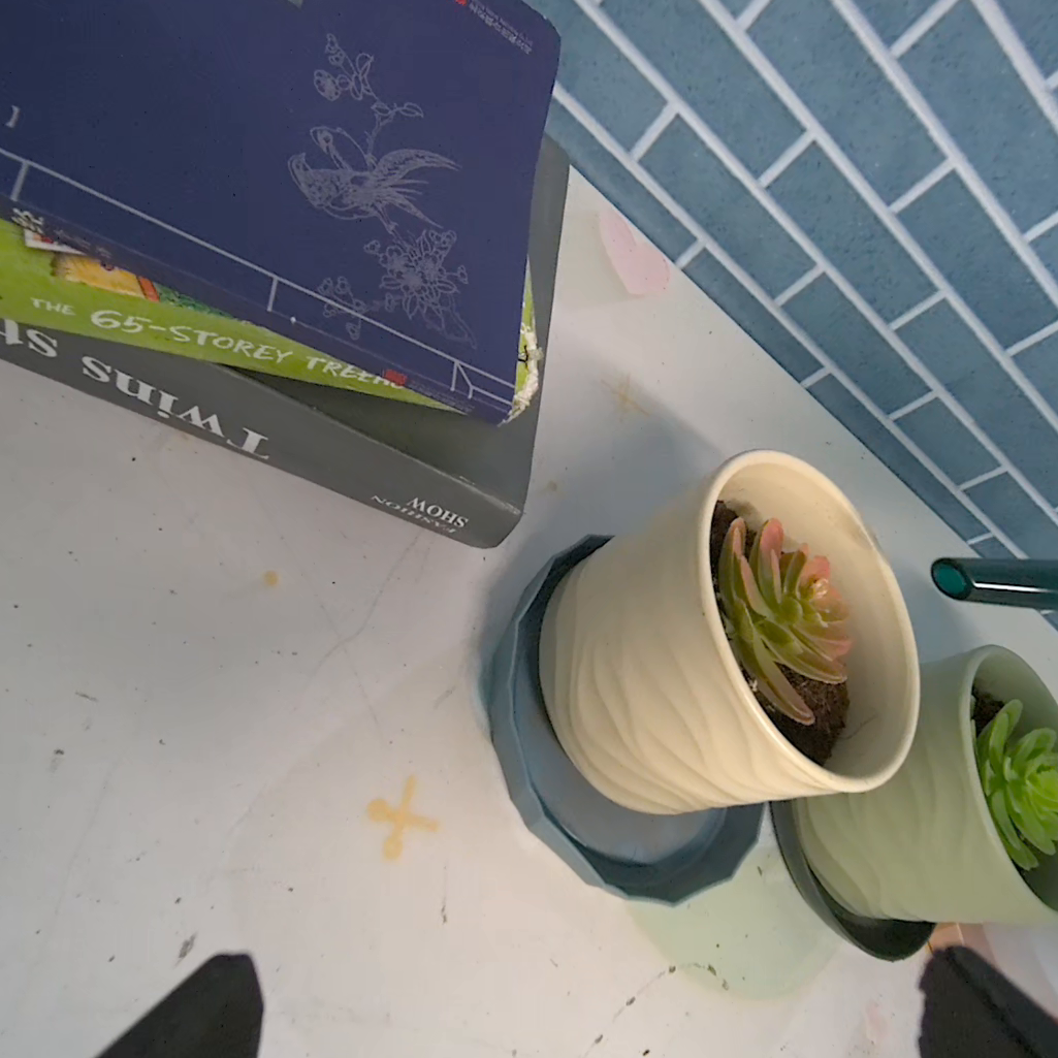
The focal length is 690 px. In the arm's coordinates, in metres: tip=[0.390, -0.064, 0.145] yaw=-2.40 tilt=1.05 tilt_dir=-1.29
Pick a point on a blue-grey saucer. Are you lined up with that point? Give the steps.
Blue-grey saucer: pixel (533, 763)
Going straight down, the gripper lands at: (291, 933)
Offset right in the picture ≈ 0.073 m
Offset up in the picture ≈ 0.048 m
Picture right, in the arm's axes = (cos(yaw), sin(yaw)) = (cos(-2.40), sin(-2.40)) = (-0.737, -0.675)
Picture up, in the arm's axes = (-sin(yaw), cos(yaw)) = (0.675, -0.737)
Move = offset right × picture right + offset up × picture up = 0.073 × (-0.737, -0.675) + 0.048 × (0.675, -0.737) = (-0.021, -0.085) m
Goal = tip + move = (0.390, -0.064) + (-0.021, -0.085) = (0.369, -0.149) m
Length of the move = √((-0.021)² + (-0.085)²) = 0.088 m
Lined up (within 0.02 m)? 0.088 ≥ 0.02, so no
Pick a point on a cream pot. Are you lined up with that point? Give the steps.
Cream pot: pixel (651, 698)
Going straight down, the gripper lands at: (291, 933)
Offset right in the picture ≈ 0.075 m
Offset up in the picture ≈ 0.059 m
Picture right, in the arm's axes = (cos(yaw), sin(yaw)) = (cos(-2.40), sin(-2.40)) = (-0.737, -0.675)
Picture up, in the arm's axes = (-sin(yaw), cos(yaw)) = (0.675, -0.737)
Move = offset right × picture right + offset up × picture up = 0.075 × (-0.737, -0.675) + 0.059 × (0.675, -0.737) = (-0.015, -0.094) m
Goal = tip + move = (0.390, -0.064) + (-0.015, -0.094) = (0.375, -0.158) m
Length of the move = √((-0.015)² + (-0.094)²) = 0.095 m
Lined up (within 0.02 m)? 0.095 ≥ 0.02, so no
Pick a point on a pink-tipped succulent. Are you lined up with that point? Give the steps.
Pink-tipped succulent: pixel (784, 614)
Going straight down, the gripper lands at: (291, 933)
Offset right in the picture ≈ 0.108 m
Offset up in the picture ≈ 0.082 m
Picture right, in the arm's axes = (cos(yaw), sin(yaw)) = (cos(-2.40), sin(-2.40)) = (-0.737, -0.675)
Picture up, in the arm's axes = (-sin(yaw), cos(yaw)) = (0.675, -0.737)
Move = offset right × picture right + offset up × picture up = 0.108 × (-0.737, -0.675) + 0.082 × (0.675, -0.737) = (-0.024, -0.133) m
Goal = tip + move = (0.390, -0.064) + (-0.024, -0.133) = (0.366, -0.197) m
Length of the move = √((-0.024)² + (-0.133)²) = 0.135 m
Lined up (within 0.02 m)? 0.135 ≥ 0.02, so no
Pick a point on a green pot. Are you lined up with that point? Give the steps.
Green pot: pixel (908, 850)
Going straight down, the gripper lands at: (291, 933)
Offset right in the picture ≈ 0.211 m
Offset up in the picture ≈ 0.023 m
Picture right, in the arm's axes = (cos(yaw), sin(yaw)) = (cos(-2.40), sin(-2.40)) = (-0.737, -0.675)
Picture up, in the arm's axes = (-sin(yaw), cos(yaw)) = (0.675, -0.737)
Move = offset right × picture right + offset up × picture up = 0.211 × (-0.737, -0.675) + 0.023 × (0.675, -0.737) = (-0.140, -0.159) m
Goal = tip + move = (0.390, -0.064) + (-0.140, -0.159) = (0.250, -0.223) m
Length of the move = √((-0.140)² + (-0.159)²) = 0.212 m
Lined up (within 0.02 m)? 0.212 ≥ 0.02, so no
